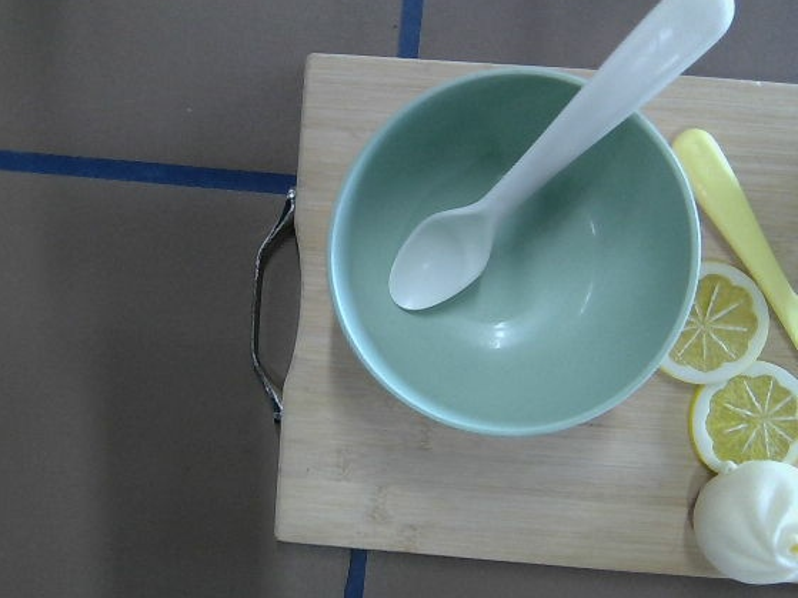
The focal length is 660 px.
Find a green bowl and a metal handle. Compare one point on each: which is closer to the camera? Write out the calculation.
Green bowl: at (574, 313), depth ≈ 28.7 cm
Metal handle: at (281, 230), depth ≈ 33.2 cm
Comparison: 28.7 < 33.2
Answer: green bowl
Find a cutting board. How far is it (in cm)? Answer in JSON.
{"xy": [377, 477], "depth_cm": 32.9}
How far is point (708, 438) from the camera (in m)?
0.319
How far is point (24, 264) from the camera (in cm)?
33.9
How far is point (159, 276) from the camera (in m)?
0.337
